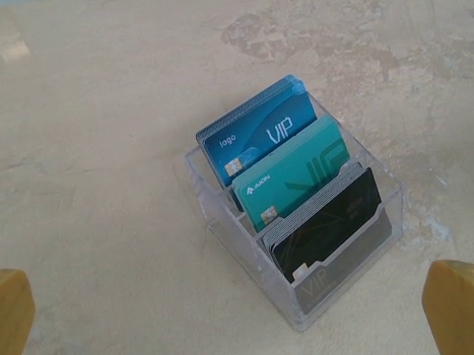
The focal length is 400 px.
**Question:** If the arm jogs its gripper a bit to the right in the camera image, does that move it toward or away from the teal card @ (290, 175)?
**Answer:** Toward

**Question:** Which direction, right or left, do you sweep the teal card @ (290, 175) to get it closer to the gripper, as the camera sees it?
**Answer:** Left

